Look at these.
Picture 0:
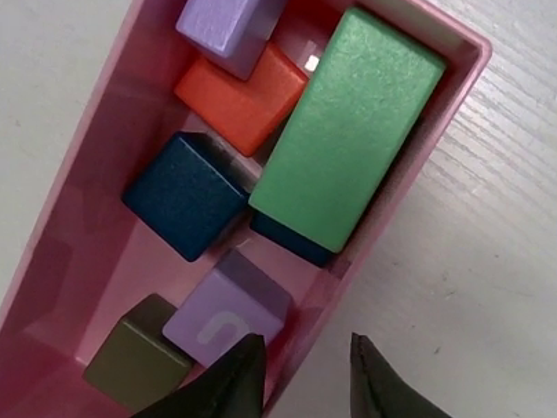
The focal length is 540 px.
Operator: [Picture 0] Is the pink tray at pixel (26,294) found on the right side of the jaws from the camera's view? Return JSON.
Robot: {"estimate": false}
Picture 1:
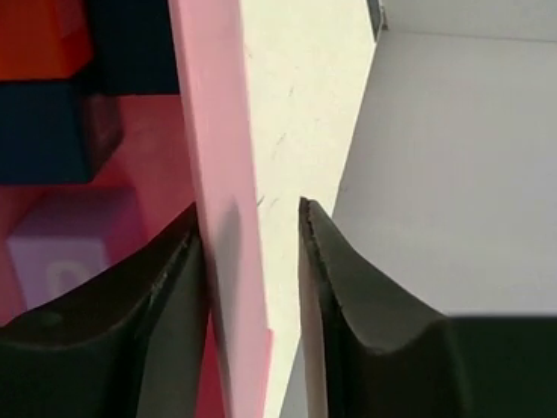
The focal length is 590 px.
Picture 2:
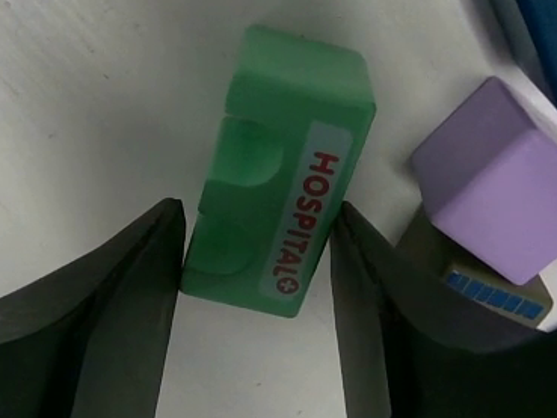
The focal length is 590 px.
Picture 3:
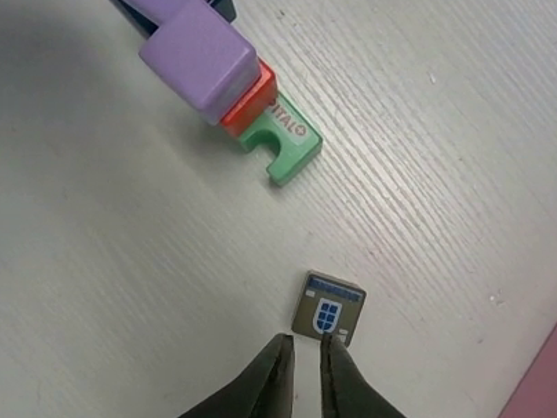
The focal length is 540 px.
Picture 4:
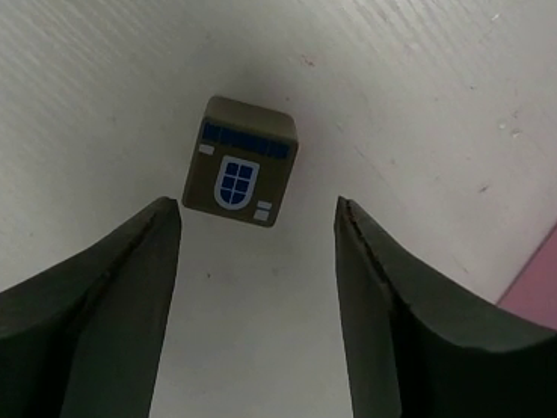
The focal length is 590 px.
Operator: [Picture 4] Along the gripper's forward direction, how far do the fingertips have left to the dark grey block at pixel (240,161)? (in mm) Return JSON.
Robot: {"estimate_mm": 25}
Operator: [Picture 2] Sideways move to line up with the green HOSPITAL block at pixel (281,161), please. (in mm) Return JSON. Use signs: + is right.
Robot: {"right_mm": 6}
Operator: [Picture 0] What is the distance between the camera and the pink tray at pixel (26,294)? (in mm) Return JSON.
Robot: {"estimate_mm": 148}
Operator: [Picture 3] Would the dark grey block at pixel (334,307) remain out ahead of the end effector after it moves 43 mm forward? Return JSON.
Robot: {"estimate": true}
